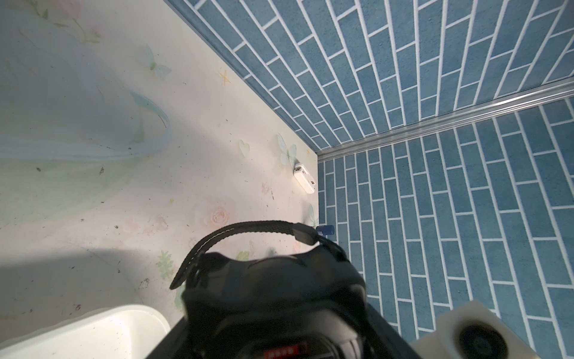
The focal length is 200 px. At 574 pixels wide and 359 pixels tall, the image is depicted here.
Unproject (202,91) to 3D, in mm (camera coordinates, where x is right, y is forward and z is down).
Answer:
(-139, 359, -168)

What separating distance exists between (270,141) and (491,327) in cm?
48.5

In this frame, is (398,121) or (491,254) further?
(398,121)

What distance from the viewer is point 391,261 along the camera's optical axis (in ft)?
1.97

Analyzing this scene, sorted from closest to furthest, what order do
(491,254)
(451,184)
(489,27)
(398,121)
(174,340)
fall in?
(174,340) → (489,27) → (491,254) → (451,184) → (398,121)

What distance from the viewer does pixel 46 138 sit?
19.6 centimetres

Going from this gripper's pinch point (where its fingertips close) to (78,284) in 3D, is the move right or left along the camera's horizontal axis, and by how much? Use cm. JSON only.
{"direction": "left", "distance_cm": 20.5}

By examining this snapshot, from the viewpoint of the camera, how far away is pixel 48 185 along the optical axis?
19.4cm

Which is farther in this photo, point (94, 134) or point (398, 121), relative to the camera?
point (398, 121)

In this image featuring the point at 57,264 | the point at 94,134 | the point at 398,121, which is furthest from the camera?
the point at 398,121

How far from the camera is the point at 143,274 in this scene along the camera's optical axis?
0.25 meters

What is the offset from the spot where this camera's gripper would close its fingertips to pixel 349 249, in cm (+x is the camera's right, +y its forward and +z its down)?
(23.2, 57.7, 12.9)

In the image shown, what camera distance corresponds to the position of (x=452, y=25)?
37.6 cm

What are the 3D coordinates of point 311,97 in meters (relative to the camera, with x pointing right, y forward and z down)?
(0.086, 0.562, -0.247)

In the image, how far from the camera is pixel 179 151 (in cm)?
31.0

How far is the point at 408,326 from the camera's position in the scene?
1.782 feet

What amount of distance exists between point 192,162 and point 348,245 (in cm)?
55.4

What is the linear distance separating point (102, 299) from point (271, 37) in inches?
18.65

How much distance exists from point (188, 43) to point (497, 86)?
714 millimetres

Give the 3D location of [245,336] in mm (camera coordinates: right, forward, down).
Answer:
(-11, 64, 43)

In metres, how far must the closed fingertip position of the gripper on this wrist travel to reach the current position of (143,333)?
0.23

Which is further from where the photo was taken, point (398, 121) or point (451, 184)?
point (398, 121)

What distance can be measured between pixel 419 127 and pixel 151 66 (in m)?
0.71

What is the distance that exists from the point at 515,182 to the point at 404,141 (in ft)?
0.88

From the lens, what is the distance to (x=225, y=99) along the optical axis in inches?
16.00

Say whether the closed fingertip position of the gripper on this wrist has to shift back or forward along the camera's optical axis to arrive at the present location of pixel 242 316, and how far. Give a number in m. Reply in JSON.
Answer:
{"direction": "back", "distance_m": 0.030}

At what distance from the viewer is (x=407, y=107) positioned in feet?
1.91
